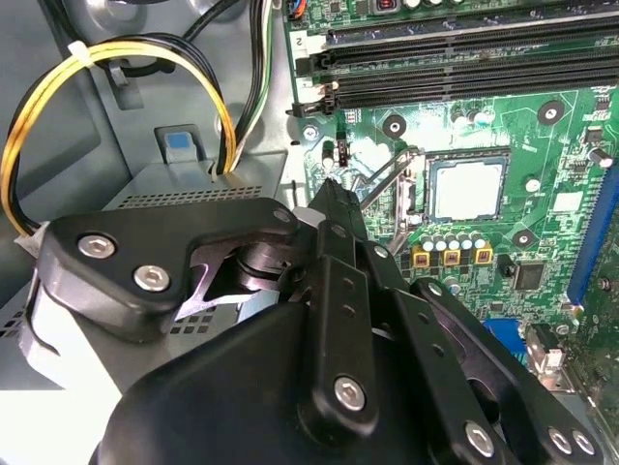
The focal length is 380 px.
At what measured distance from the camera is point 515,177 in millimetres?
206

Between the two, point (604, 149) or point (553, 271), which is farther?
point (553, 271)

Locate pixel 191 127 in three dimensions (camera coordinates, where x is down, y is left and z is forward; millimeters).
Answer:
(-58, 66, 216)

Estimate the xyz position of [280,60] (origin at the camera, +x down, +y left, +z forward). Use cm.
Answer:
(-8.4, 1.4, 19.0)

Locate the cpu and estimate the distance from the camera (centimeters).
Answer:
(466,190), 20.7 centimeters

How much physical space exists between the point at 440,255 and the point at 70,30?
0.765ft

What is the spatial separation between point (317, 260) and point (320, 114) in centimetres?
11.3

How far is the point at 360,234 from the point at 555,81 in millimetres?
125

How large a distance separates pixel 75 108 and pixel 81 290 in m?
0.166

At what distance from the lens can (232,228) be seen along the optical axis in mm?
98

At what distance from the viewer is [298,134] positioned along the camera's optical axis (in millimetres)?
203

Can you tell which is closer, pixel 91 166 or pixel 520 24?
pixel 520 24

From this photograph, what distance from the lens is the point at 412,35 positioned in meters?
0.149

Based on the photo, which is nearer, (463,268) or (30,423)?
(30,423)

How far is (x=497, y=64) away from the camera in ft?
0.569

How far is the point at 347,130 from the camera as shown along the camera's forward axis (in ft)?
0.655

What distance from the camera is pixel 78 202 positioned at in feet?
0.647

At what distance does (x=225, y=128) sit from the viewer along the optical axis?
0.174 m
